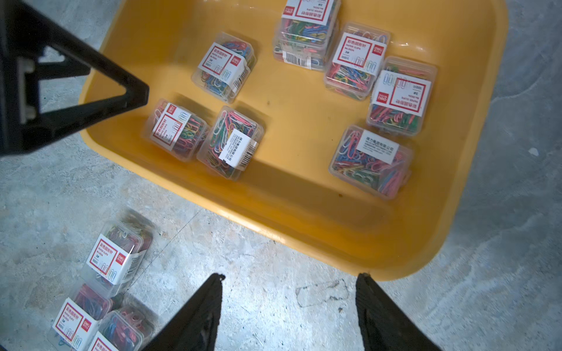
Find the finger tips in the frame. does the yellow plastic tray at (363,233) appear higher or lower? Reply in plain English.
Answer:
In the frame, the yellow plastic tray at (363,233) appears higher than the finger tips.
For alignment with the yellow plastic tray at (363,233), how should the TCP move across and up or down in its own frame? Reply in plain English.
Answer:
Shift 3.2 inches to the right and 2.3 inches down.
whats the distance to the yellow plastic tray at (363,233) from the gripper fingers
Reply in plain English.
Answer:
Distance is 5.6 inches.
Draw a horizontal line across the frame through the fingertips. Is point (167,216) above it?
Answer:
Yes.
